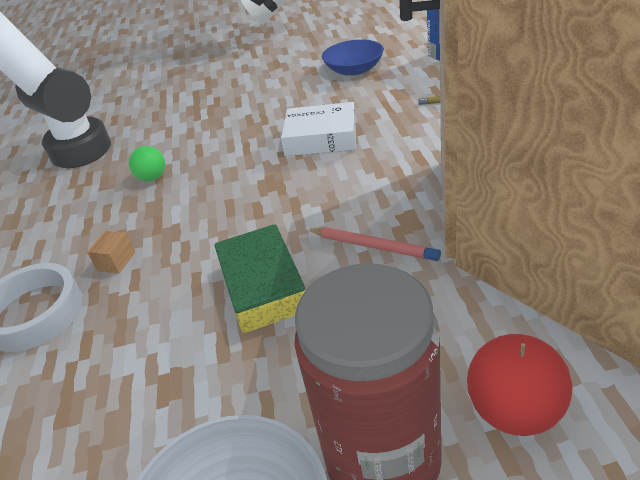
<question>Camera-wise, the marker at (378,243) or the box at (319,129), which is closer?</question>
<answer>Pretty sure it's the marker.</answer>
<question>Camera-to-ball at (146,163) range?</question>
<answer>Approximately 692 mm.</answer>
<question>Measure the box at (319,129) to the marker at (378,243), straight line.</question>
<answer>It comes to 206 mm.</answer>
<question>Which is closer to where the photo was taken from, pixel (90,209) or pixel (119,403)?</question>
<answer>Pretty sure it's pixel (119,403).</answer>
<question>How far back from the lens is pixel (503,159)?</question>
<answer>It's 425 mm away.</answer>
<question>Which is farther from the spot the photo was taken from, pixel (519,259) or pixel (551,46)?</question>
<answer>Pixel (519,259) sits farther back.</answer>
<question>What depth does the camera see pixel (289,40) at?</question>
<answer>The camera is 1004 mm from pixel (289,40).</answer>
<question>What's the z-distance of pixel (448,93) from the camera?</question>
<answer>Pixel (448,93) sits about 435 mm away.</answer>
